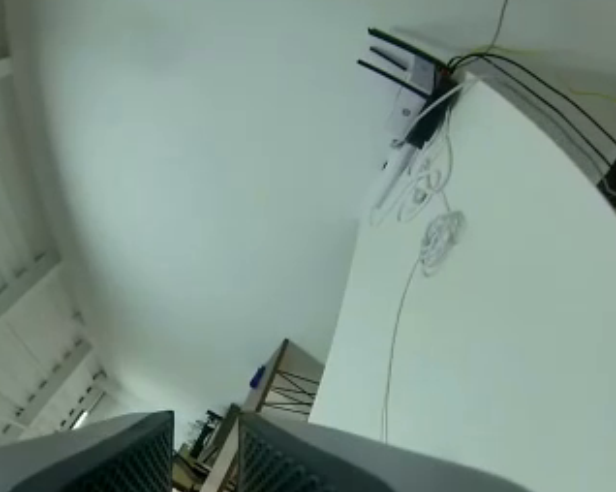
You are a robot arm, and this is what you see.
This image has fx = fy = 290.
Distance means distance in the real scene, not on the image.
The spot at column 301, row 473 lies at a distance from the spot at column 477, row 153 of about 496 mm.
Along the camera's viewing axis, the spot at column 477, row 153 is 441 mm out.
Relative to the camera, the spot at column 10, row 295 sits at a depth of 1416 mm.
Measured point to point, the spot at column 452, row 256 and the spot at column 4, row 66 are 1939 mm apart.
